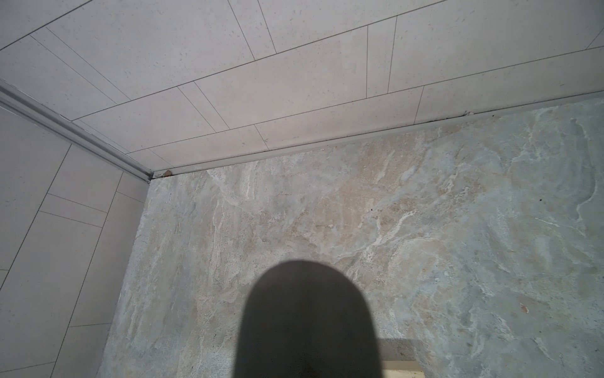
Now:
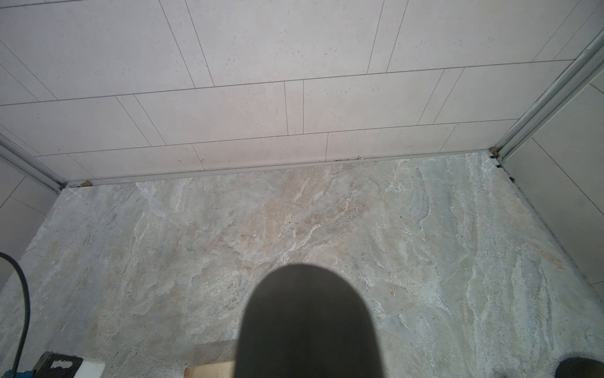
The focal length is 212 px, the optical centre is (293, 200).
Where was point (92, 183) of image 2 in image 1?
[171, 173]
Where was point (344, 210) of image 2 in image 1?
[447, 192]
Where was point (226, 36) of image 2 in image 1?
out of view
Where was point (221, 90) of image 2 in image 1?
[284, 57]
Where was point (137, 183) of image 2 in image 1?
[208, 171]
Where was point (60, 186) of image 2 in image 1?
[149, 177]
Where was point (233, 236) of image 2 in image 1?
[307, 226]
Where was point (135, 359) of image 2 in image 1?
[231, 343]
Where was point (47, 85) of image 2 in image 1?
[119, 87]
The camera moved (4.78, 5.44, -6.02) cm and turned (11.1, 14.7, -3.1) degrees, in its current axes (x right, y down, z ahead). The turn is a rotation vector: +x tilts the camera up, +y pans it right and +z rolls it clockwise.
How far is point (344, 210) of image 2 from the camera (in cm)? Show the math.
In image 1: (447, 192)
Lens distortion: small
Corrected for the turn = (447, 192) rotated by (-11.1, -14.7, 3.1) degrees = (376, 238)
Disparity in x = 376 - 344 = 32 px
Pixels from centre = 376 - 293 = 83 px
Depth = (focal length * move right - pixels from centre * move ahead) / disparity = (212 * 4.78 - 83 * (-6.02)) / 32 = (1013.36 - (-499.66)) / 32 = 1513.02 / 32 = 47.3 cm
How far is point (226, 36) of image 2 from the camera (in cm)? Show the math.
In image 1: out of view, so can't triangulate
Depth by eye ≈ 34.9 cm
